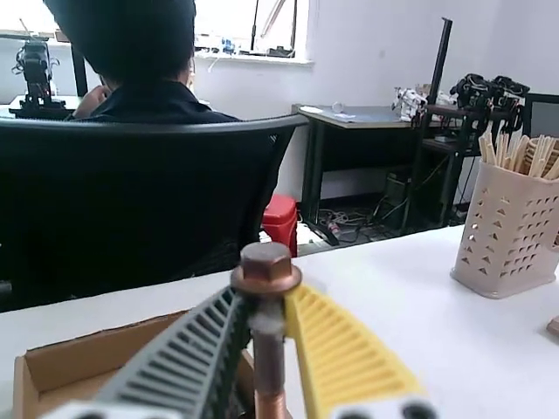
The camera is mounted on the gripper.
how far apart the copper bolt at column 266, row 345 and the surface at column 63, row 318
(Unit: feet) Tell me briefly.
approx 1.3 feet
Give me the direct distance from the surface at column 497, row 30 to the surface at column 203, row 325. (Unit: feet) Tell me briefly.
Somewhere around 11.6 feet.
Depth reading at the copper bolt at column 266, row 345 (feet)? Tell me briefly.
0.4 feet.
Report the depth value at the surface at column 356, row 73. (Unit: feet) Tell me briefly.
Depth: 8.9 feet.
Which is at less depth: the surface at column 203, row 325 or the surface at column 411, row 338? Tell me briefly.
That's the surface at column 203, row 325.
Depth-wise, how much farther is the surface at column 345, row 205 than the surface at column 63, row 318 (feet)? Tell me briefly.
Something like 8.2 feet.
Measure the straight-line distance from the surface at column 345, row 205 to the surface at column 312, row 74. (Unit: feet) Tell me briefly.
They're about 3.2 feet apart.
Camera-to-surface at column 497, row 30 range (feet)? Tell me briefly.
9.6 feet, roughly.
